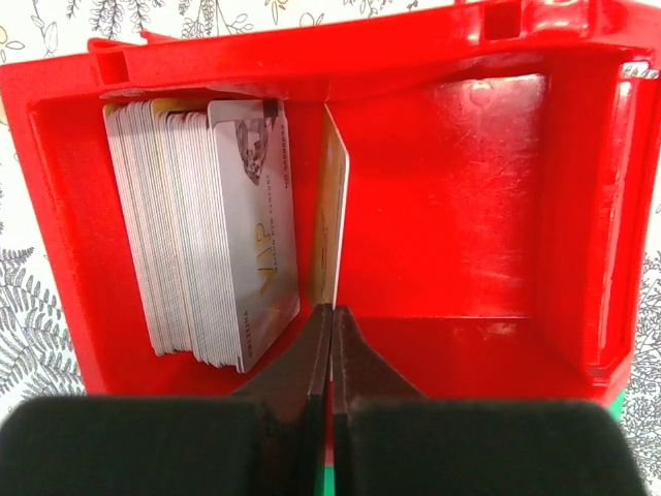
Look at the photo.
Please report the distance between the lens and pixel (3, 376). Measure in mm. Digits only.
262
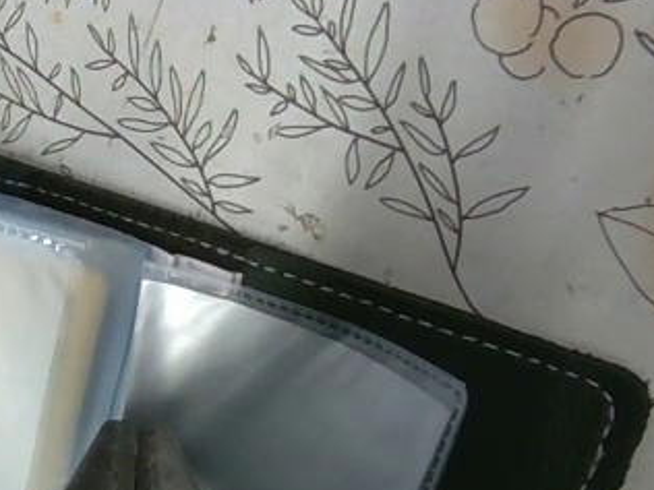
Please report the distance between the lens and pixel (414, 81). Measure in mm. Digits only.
131
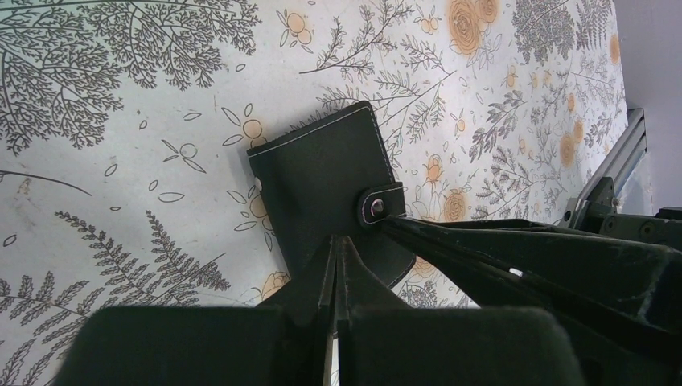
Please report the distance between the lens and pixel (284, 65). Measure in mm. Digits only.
174
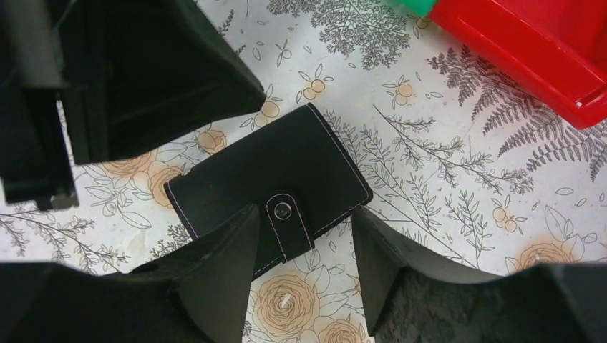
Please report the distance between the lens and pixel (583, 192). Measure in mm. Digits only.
210
